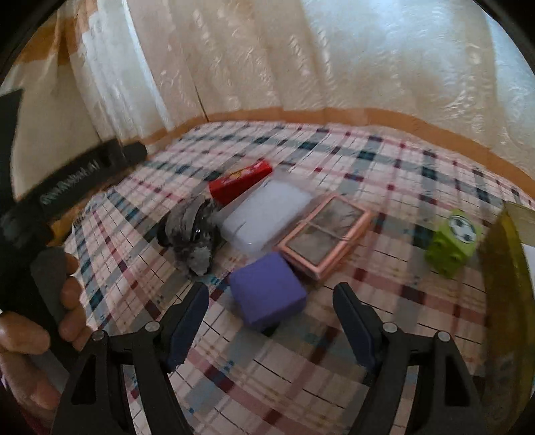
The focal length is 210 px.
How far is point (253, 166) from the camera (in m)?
0.20
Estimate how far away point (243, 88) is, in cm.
33.6
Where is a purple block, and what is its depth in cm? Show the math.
Location: (268, 293)
Edge pixels: (239, 305), (296, 276)
Size in the image = sqrt((296 - 239)**2 + (305 - 276)**2) = 64 px
Real size ~ 3.7 cm
Distance = focal length * real size / size in the image = 210 * 3.7 / 64 = 12.1 cm
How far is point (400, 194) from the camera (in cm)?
17.3
